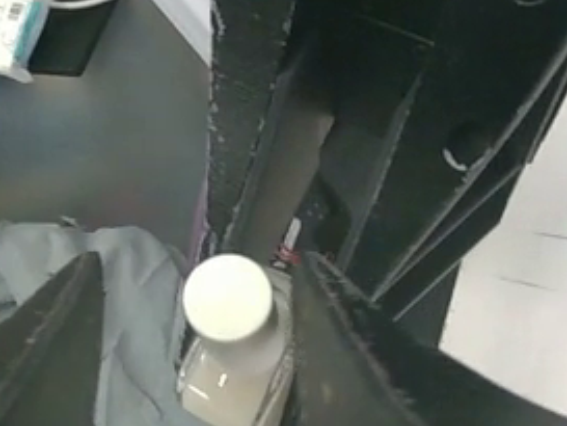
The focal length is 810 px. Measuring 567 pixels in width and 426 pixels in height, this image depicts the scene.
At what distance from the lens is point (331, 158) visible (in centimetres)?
20.9

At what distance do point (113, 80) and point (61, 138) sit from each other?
0.075 m

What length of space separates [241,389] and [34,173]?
594 mm

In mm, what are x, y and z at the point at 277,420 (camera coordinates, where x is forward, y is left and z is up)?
(176, 2, -44)

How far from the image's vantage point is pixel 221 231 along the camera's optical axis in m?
0.177

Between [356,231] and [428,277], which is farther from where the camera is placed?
[428,277]

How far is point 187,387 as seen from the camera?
171 millimetres

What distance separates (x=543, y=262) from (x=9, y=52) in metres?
0.497

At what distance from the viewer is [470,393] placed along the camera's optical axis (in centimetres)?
8.8

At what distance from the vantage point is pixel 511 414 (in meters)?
0.081

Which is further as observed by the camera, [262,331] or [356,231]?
[356,231]

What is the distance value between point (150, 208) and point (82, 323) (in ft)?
1.750

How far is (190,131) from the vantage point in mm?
695

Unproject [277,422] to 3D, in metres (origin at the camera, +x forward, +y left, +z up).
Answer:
(0.176, 0.002, -0.045)

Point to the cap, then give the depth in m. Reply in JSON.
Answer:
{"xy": [227, 294], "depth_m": 0.140}

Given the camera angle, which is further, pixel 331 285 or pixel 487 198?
pixel 487 198

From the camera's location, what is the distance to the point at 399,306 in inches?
7.96

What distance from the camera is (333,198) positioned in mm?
214
